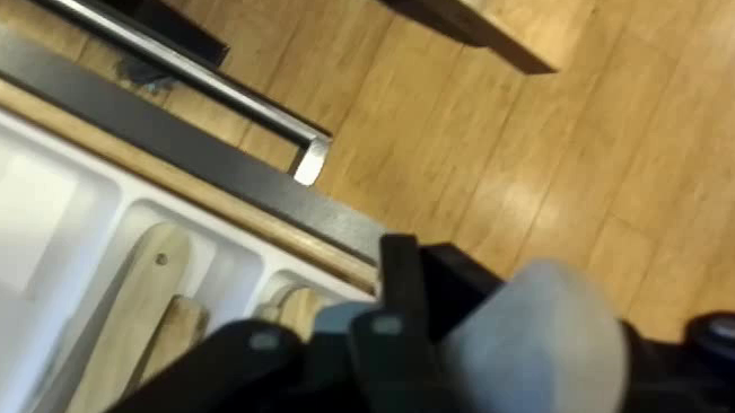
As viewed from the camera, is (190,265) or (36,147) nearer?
(36,147)

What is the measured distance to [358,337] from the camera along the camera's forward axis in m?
0.13

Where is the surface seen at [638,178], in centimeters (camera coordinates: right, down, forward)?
(49.7, -5.2, 161.0)

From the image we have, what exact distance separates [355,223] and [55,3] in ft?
0.60

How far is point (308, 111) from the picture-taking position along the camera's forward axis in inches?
51.71

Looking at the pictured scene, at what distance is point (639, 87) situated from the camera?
1.59 metres

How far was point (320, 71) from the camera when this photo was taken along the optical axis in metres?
1.31

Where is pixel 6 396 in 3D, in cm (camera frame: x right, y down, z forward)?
(-20.6, 10.9, 45.1)

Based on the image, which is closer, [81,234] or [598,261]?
[81,234]

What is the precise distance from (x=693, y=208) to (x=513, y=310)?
166.2 cm

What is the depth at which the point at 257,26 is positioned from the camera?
1260 mm

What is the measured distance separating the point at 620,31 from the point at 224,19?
0.74m

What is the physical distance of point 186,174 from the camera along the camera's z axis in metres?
0.41

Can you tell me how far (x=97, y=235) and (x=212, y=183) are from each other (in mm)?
96

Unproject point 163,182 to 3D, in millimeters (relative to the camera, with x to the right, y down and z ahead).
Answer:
(-105, -13, 417)

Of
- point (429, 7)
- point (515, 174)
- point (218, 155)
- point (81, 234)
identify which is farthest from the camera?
point (515, 174)

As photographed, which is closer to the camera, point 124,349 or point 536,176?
point 124,349

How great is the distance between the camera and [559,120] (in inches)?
59.87

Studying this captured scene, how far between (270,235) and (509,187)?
3.614 feet

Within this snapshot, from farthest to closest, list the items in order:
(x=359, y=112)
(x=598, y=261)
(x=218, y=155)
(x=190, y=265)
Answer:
(x=598, y=261) → (x=359, y=112) → (x=190, y=265) → (x=218, y=155)

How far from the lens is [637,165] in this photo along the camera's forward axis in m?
1.61

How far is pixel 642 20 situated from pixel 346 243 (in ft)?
4.27

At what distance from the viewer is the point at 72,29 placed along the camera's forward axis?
1.341ft
